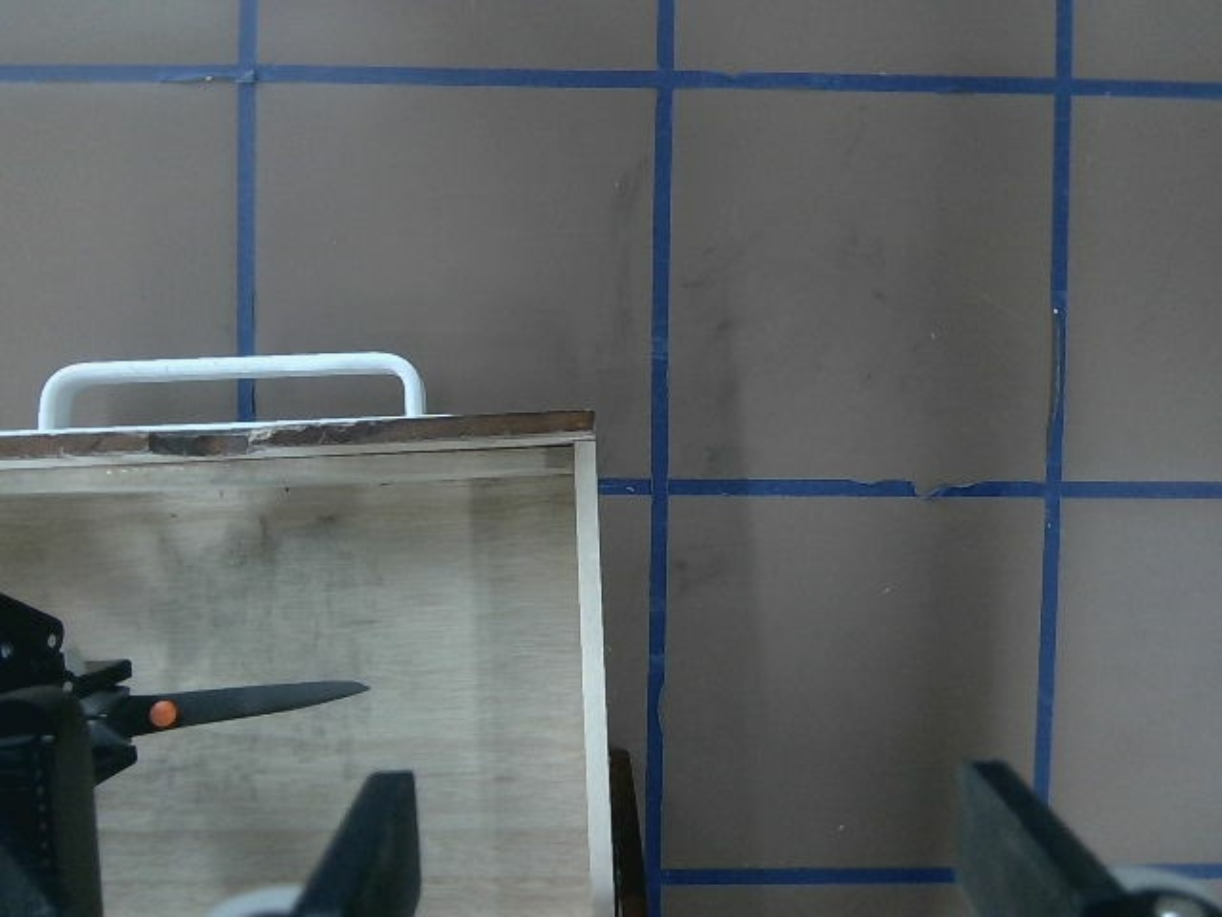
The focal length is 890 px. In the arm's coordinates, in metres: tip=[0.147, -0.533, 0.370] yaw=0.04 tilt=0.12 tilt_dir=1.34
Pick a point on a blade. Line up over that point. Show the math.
Blade: at (142, 715)
Where the gripper would land: (622, 565)
Error right in the picture ~ -0.201 m
Error up in the picture ~ -0.038 m
Picture right, in the arm's axes = (cos(yaw), sin(yaw)) = (cos(0.04), sin(0.04)) = (0.999, 0.040)
Picture up, in the arm's axes = (-sin(yaw), cos(yaw)) = (-0.040, 0.999)
Move = error right * picture right + error up * picture up = -0.201 * (0.999, 0.040) + (-0.038) * (-0.040, 0.999) = (-0.199, -0.046) m
Target = tip + move = (0.147, -0.533) + (-0.199, -0.046) = (-0.052, -0.579) m
Distance to move = sqrt((-0.199)**2 + (-0.046)**2) = 0.204 m
Lined up already (within 0.02 m)? 0.204 >= 0.02, so no
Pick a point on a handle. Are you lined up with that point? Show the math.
Handle: at (79, 377)
Where the gripper would land: (622, 565)
Error right in the picture ~ -0.235 m
Error up in the picture ~ 0.102 m
Picture right, in the arm's axes = (cos(yaw), sin(yaw)) = (cos(0.04), sin(0.04)) = (0.999, 0.040)
Picture up, in the arm's axes = (-sin(yaw), cos(yaw)) = (-0.040, 0.999)
Move = error right * picture right + error up * picture up = -0.235 * (0.999, 0.040) + 0.102 * (-0.040, 0.999) = (-0.239, 0.092) m
Target = tip + move = (0.147, -0.533) + (-0.239, 0.092) = (-0.092, -0.441) m
Distance to move = sqrt((-0.239)**2 + 0.092**2) = 0.256 m
Lined up (within 0.02 m)? 0.256 >= 0.02, so no
